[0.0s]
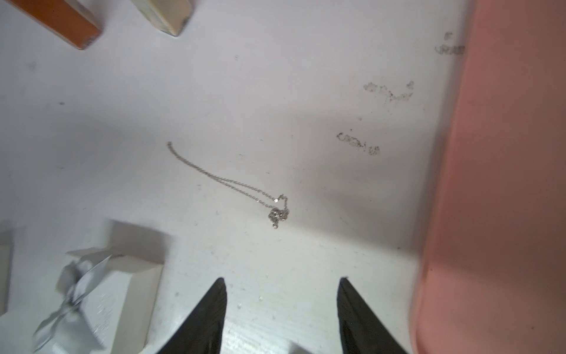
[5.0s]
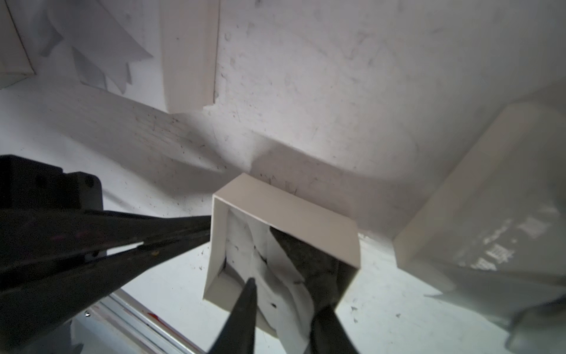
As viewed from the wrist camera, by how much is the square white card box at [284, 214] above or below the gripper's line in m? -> To bring the jaws onto the square white card box at [284, 214] vertically in the wrist view, the gripper should travel 0.030 metres up.
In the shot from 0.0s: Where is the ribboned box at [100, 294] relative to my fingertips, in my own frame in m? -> The displacement from the fingertips to the ribboned box at [100, 294] in the end-effector frame is 0.148 metres left, 0.065 metres down and 0.040 metres forward.
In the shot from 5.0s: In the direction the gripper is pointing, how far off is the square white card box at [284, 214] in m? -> Only counting the approach direction, the square white card box at [284, 214] is forward of the fingertip plane by 0.014 metres.
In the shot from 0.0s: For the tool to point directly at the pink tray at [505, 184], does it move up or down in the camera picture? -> For pointing at the pink tray at [505, 184], the required shift in the wrist image is up.
